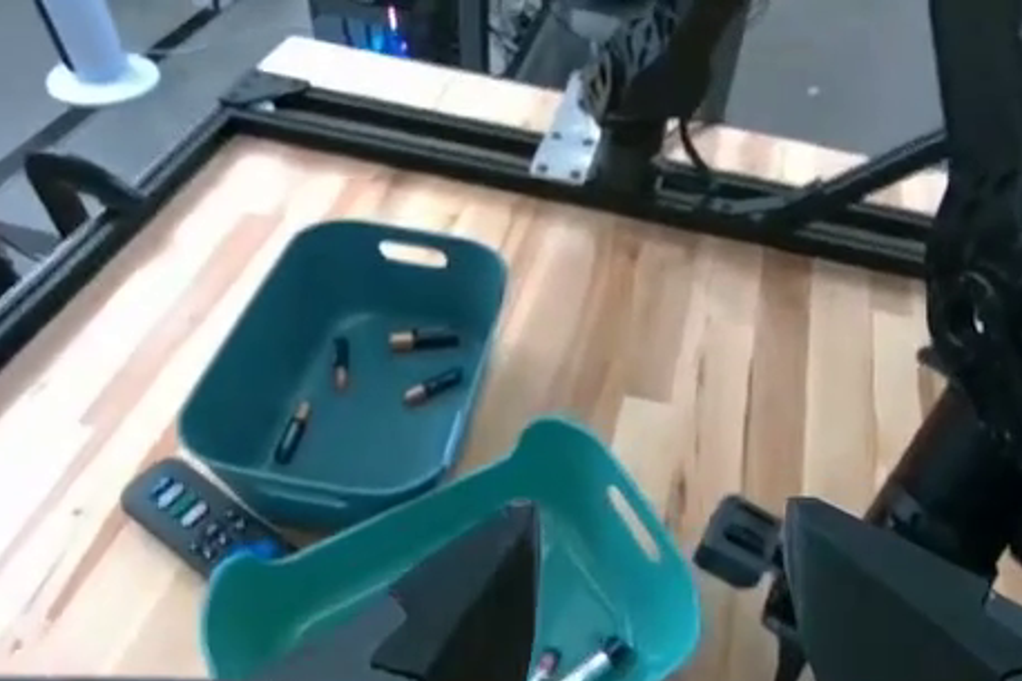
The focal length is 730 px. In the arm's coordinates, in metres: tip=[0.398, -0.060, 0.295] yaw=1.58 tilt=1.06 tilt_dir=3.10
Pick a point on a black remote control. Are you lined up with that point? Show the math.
Black remote control: at (201, 514)
Spot straight below the gripper: below the picture
Offset right in the picture ≈ -0.218 m
Offset up in the picture ≈ 0.164 m
Picture right, in the arm's axes = (cos(yaw), sin(yaw)) = (cos(1.58), sin(1.58)) = (-0.009, 1.000)
Picture up, in the arm's axes = (-sin(yaw), cos(yaw)) = (-1.000, -0.009)
Move = offset right × picture right + offset up × picture up = -0.218 × (-0.009, 1.000) + 0.164 × (-1.000, -0.009) = (-0.162, -0.219) m
New position = tip + move = (0.398, -0.060) + (-0.162, -0.219) = (0.236, -0.279) m
Length of the move = √((-0.162)² + (-0.219)²) = 0.272 m
Lined up (within 0.02 m)? 0.272 ≥ 0.02, so no
